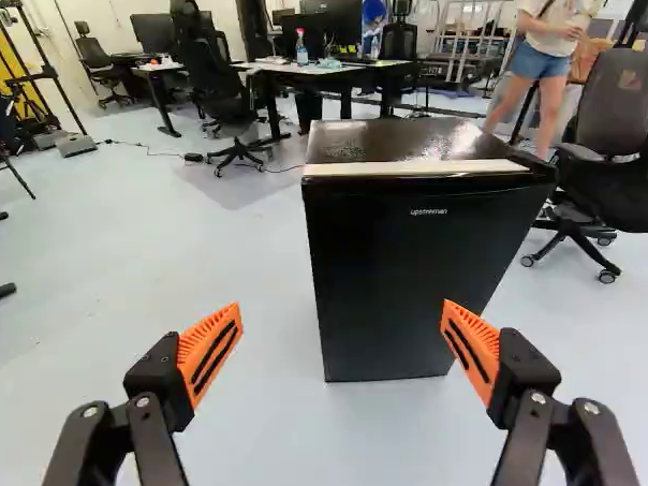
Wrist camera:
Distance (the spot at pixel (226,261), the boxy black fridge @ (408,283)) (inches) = 44.2
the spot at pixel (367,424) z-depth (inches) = 31.3
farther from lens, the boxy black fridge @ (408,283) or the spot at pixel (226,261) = spot at pixel (226,261)
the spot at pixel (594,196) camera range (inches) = 41.0
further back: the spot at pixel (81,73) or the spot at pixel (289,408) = spot at pixel (81,73)
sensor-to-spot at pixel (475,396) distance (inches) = 32.8
